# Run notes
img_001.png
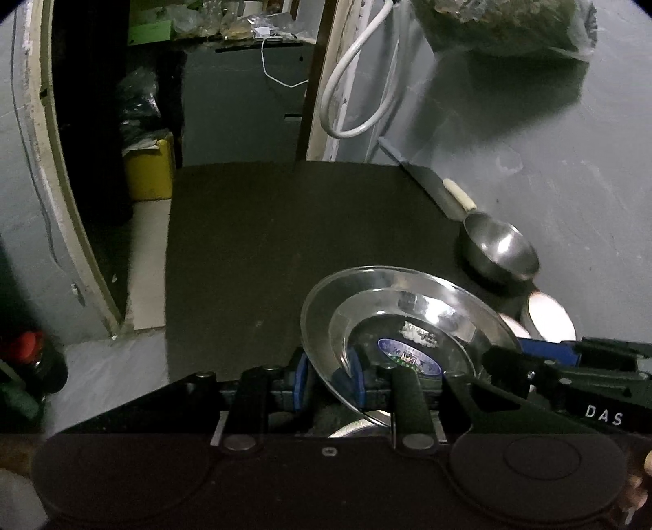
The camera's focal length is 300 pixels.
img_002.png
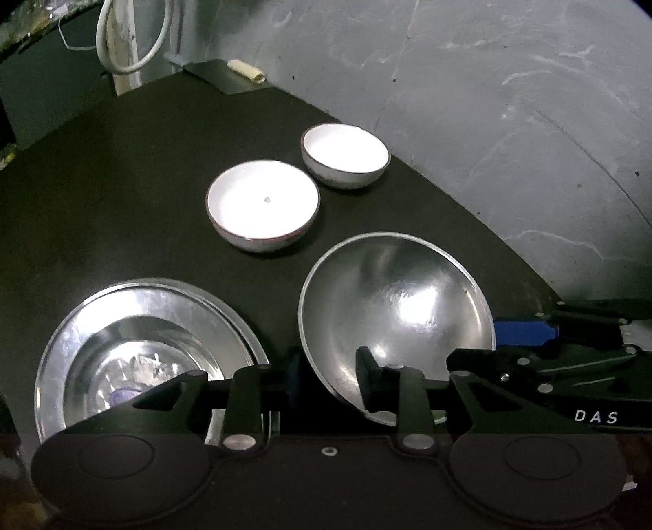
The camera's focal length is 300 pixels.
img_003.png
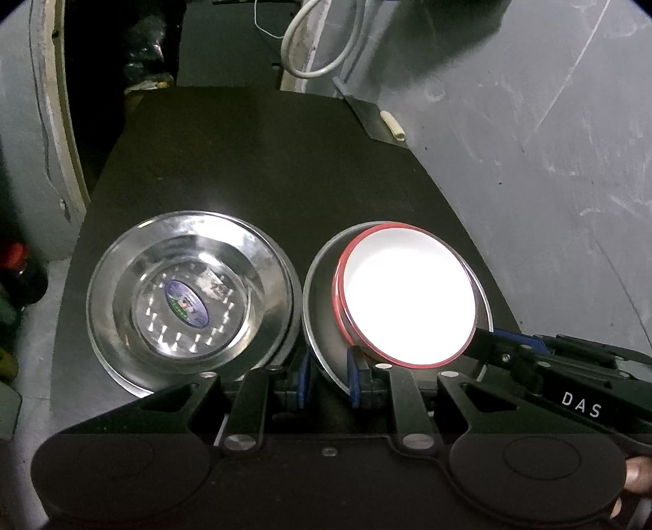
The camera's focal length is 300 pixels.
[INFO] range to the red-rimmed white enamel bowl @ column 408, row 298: 17 centimeters
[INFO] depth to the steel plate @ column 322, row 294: 16 centimeters
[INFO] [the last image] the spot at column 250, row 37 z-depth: 83 centimeters
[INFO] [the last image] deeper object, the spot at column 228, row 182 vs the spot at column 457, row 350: The spot at column 228, row 182
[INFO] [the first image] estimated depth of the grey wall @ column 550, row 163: 34 centimeters
